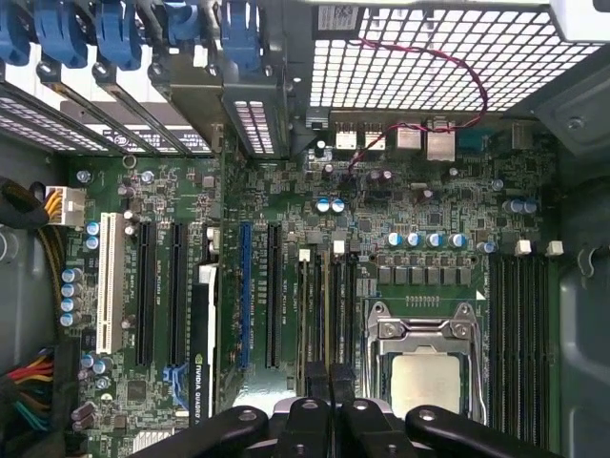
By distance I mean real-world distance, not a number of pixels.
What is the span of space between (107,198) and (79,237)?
30mm

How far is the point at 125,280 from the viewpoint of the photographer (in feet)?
0.789

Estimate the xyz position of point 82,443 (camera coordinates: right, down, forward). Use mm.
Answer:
(-136, 129, 230)

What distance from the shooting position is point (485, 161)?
24.9 cm

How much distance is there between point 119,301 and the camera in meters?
0.234

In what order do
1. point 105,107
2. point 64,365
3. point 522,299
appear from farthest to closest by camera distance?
point 522,299, point 64,365, point 105,107

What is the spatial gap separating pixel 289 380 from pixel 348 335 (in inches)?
1.85

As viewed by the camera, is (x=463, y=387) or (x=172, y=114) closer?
(x=172, y=114)

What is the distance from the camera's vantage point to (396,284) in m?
0.244

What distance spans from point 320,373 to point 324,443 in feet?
0.188

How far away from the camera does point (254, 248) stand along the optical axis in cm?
24.4

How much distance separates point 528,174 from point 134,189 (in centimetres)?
26.0

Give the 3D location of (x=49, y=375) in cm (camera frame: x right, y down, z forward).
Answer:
(-14.7, 8.1, 21.5)

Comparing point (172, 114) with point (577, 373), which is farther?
point (577, 373)

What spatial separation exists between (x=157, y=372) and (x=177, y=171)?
130mm

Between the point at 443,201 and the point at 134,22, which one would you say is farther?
the point at 443,201

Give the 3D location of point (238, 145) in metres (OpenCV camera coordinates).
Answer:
(-0.035, -0.048, 0.203)

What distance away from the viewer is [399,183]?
0.247 m

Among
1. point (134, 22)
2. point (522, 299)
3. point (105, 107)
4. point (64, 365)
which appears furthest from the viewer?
point (522, 299)

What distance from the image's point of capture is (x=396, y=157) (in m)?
0.241

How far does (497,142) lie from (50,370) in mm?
304

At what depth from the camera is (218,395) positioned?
17.1 cm

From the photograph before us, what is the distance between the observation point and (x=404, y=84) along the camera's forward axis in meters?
0.179
